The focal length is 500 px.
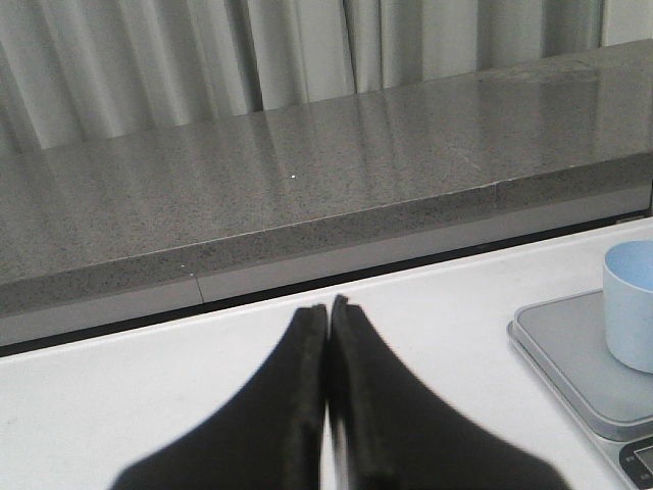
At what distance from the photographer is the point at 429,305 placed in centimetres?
56.1

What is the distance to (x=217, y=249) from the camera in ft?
1.894

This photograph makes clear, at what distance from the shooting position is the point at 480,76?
112.1 cm

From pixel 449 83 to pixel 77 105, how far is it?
2.677 feet

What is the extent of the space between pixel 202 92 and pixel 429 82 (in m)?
0.516

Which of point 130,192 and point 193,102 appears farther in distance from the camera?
point 193,102

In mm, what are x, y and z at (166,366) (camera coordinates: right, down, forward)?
(-170, 153, 534)

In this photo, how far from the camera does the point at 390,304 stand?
572 millimetres

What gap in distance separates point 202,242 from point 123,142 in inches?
23.79

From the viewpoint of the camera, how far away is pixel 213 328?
0.583 metres

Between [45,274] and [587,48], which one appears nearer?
[45,274]

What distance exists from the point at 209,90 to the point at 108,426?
0.827 meters

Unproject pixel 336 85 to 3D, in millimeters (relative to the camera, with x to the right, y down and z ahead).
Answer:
(20, -311, 1139)

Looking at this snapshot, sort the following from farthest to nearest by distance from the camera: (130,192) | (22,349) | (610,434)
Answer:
(130,192)
(22,349)
(610,434)

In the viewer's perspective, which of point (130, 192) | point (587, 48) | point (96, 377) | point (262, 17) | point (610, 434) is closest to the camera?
point (610, 434)

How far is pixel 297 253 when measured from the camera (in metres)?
0.597

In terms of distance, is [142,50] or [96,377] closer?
[96,377]

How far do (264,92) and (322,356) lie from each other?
3.542ft

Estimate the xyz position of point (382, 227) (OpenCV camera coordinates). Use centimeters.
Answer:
(6.5, 0.6, 59.6)

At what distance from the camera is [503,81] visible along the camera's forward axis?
1045 mm

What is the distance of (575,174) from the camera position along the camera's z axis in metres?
0.606

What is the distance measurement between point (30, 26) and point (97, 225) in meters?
0.596

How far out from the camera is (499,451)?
0.206 feet
